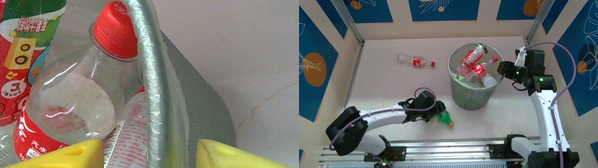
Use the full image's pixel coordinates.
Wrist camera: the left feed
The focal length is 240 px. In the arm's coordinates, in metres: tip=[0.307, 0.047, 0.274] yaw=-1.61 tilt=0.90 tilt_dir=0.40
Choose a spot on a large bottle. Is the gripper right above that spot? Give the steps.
Large bottle: pixel (2, 28)
Where the gripper would land: (242, 147)
Offset right in the picture ~ -0.079 m
Offset up in the picture ~ 0.061 m
Picture right, in the arm's axes = (cos(yaw), sin(yaw)) = (cos(-1.61), sin(-1.61)) = (-0.039, -0.999)
Picture up, in the arm's axes = (-sin(yaw), cos(yaw)) = (0.999, -0.039)
Move = offset right * picture right + offset up * picture up = -0.079 * (-0.039, -0.999) + 0.061 * (0.999, -0.039) = (0.064, 0.077) m
New position = tip + move = (0.307, 0.047) + (0.064, 0.077) = (0.371, 0.124) m
Distance to move = sqrt(0.064**2 + 0.077**2) = 0.100 m
Lined up (within 0.02 m)? 0.100 >= 0.02, so no
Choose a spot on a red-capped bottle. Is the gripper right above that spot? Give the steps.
Red-capped bottle: pixel (84, 96)
Where the gripper would land: (242, 147)
Offset right in the picture ~ -0.056 m
Offset up in the picture ~ 0.030 m
Picture right, in the arm's axes = (cos(yaw), sin(yaw)) = (cos(-1.61), sin(-1.61)) = (-0.039, -0.999)
Picture up, in the arm's axes = (-sin(yaw), cos(yaw)) = (0.999, -0.039)
Move = offset right * picture right + offset up * picture up = -0.056 * (-0.039, -0.999) + 0.030 * (0.999, -0.039) = (0.032, 0.055) m
New position = tip + move = (0.307, 0.047) + (0.032, 0.055) = (0.339, 0.102) m
Distance to move = sqrt(0.032**2 + 0.055**2) = 0.064 m
Lined up (within 0.02 m)? 0.064 >= 0.02, so no
